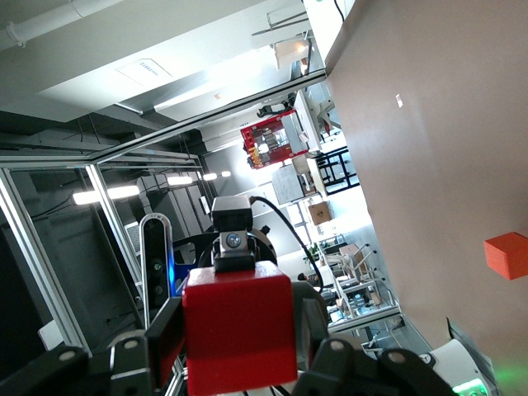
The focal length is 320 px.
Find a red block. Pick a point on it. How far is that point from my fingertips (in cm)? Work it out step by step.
Where the fingertips would meet: at (245, 315), depth ≈ 16.4 cm
Red block: at (237, 313), depth ≈ 14.3 cm
Ahead = object depth - fingertip depth = 14.3 - 16.4 = -2.1 cm
Right of the fingertips ≈ -0.2 cm
Down from the fingertips ≈ -0.9 cm
Straight-line distance = √(ahead² + right² + down²) = √((-2.1)² + (-0.2)² + (-0.9)²) = 2.3 cm
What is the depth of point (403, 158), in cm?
89.0
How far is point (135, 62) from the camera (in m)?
2.761
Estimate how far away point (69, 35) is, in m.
2.579
